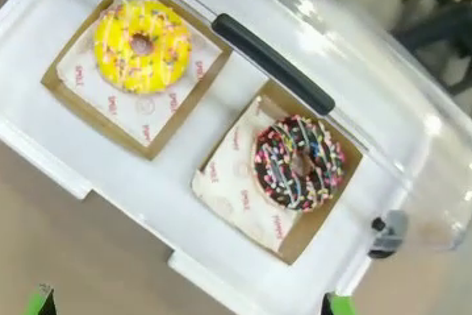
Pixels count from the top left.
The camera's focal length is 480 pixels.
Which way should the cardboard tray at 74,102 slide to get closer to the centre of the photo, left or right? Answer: Right.
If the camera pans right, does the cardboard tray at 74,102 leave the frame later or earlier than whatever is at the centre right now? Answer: Earlier.
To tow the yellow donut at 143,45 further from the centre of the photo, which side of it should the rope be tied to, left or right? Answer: Left.
